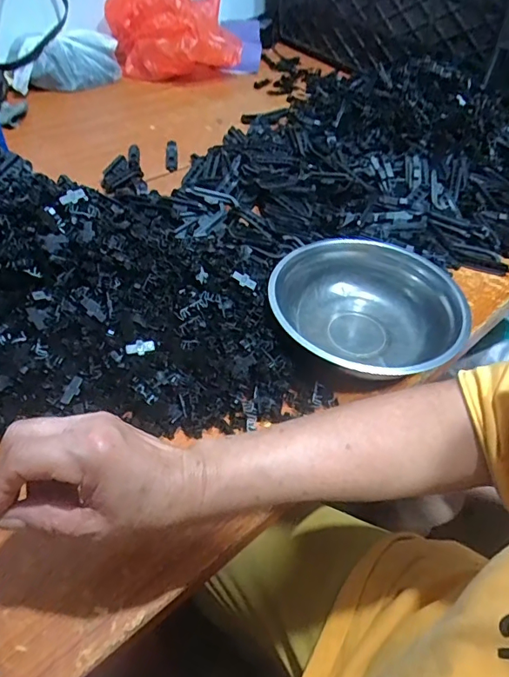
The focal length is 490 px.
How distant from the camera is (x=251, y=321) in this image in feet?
1.653

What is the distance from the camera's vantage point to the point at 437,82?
88.2 centimetres

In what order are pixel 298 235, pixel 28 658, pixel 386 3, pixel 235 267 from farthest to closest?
pixel 386 3 > pixel 298 235 > pixel 235 267 > pixel 28 658

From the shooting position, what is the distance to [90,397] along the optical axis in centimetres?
44.1

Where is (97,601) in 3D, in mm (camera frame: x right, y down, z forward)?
(-112, 188, 355)

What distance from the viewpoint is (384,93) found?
0.888 meters

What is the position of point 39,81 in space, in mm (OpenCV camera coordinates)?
(-422, -506, 954)

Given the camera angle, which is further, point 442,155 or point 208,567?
point 442,155

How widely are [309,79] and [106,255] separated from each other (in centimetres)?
84.6

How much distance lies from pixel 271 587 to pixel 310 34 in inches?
50.34

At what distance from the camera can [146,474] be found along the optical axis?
0.292 metres

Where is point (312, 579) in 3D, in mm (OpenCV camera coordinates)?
(55, 228, 471)

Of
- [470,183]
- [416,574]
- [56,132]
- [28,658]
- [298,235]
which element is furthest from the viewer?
[56,132]

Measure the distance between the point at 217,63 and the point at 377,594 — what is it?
3.382ft

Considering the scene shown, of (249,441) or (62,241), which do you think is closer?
(249,441)

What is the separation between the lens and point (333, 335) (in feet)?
1.825

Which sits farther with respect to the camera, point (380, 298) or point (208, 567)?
point (380, 298)

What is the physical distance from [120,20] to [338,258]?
32.33 inches

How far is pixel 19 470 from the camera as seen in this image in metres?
0.275

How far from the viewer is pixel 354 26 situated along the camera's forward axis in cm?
114.9

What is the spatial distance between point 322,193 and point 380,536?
0.467 metres

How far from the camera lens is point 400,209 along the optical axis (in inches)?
26.44

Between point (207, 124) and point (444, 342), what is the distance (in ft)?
2.074
